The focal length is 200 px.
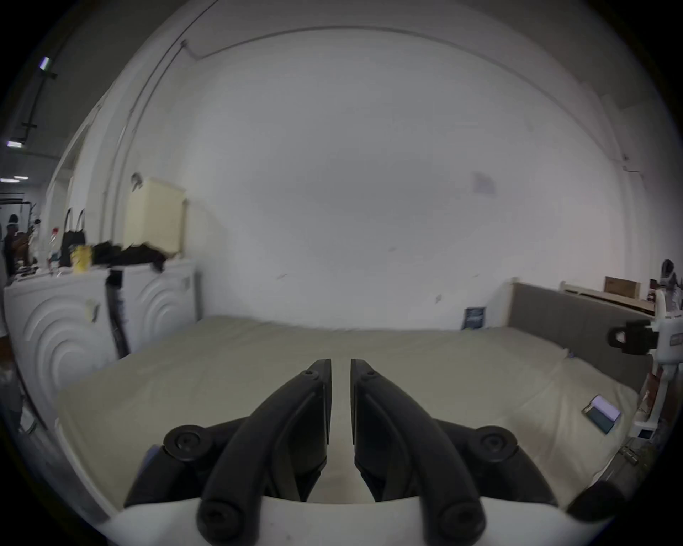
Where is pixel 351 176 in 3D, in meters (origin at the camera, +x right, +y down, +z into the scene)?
(0.060, -0.590, 1.127)

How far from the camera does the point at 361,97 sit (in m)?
1.058

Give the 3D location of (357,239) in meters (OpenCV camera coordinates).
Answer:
(0.093, -0.199, 1.161)

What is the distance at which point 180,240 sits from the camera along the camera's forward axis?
1184 mm

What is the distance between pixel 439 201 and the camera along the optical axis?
1123 mm

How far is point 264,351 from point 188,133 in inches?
73.67

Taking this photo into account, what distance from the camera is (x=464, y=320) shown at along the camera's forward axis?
1.185 meters

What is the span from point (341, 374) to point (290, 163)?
47.11 inches

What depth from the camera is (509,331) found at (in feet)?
3.187

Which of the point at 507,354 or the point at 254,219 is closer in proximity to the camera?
the point at 507,354

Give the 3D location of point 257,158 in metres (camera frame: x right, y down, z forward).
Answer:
(-0.564, -0.773, 1.130)

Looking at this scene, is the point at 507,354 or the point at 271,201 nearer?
the point at 507,354

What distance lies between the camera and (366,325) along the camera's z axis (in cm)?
119.9

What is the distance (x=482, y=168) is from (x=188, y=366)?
196.0cm

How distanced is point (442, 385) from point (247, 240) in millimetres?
1269

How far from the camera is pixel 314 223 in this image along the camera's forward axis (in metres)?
1.160

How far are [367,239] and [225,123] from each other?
4.651 feet

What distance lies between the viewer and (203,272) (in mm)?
1210

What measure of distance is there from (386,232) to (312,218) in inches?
17.54

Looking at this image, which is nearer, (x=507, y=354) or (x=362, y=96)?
(x=507, y=354)

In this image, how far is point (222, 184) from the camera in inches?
45.42
